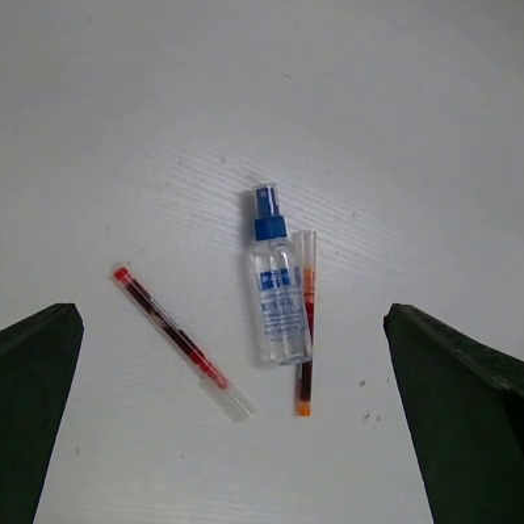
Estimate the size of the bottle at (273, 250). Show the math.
Physical span ~ 12.9 cm
Opposite edges: (265, 184), (287, 364)
Apparent span = sqrt((287 - 265)**2 + (364 - 184)**2) = 181 px
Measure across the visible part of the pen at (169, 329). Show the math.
Physical span ~ 14.2 cm
Opposite edges: (116, 269), (245, 416)
Apparent span = sqrt((245 - 116)**2 + (416 - 269)**2) = 196 px
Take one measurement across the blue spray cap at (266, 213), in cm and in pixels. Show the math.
Physical span ~ 4.0 cm
Opposite edges: (262, 184), (271, 238)
Apparent span = sqrt((271 - 262)**2 + (238 - 184)**2) = 55 px
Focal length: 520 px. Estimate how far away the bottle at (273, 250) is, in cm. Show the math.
Depth = focal length * physical span / apparent span = 520 * 12.9 / 181 = 37.1 cm
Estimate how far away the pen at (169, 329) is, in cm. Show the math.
Depth = focal length * physical span / apparent span = 520 * 14.2 / 196 = 37.7 cm
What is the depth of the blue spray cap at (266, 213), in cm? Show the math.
Depth = focal length * physical span / apparent span = 520 * 4.0 / 55 = 37.8 cm
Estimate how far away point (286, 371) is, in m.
0.391
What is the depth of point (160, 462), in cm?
35.3
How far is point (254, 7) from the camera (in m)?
0.396
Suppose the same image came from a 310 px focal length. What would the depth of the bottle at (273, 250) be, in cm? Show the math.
Depth = focal length * physical span / apparent span = 310 * 12.9 / 181 = 22.1 cm
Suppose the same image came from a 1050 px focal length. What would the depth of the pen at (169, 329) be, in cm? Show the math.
Depth = focal length * physical span / apparent span = 1050 * 14.2 / 196 = 76.1 cm
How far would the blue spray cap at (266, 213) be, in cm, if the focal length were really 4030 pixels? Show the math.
Depth = focal length * physical span / apparent span = 4030 * 4.0 / 55 = 293.1 cm
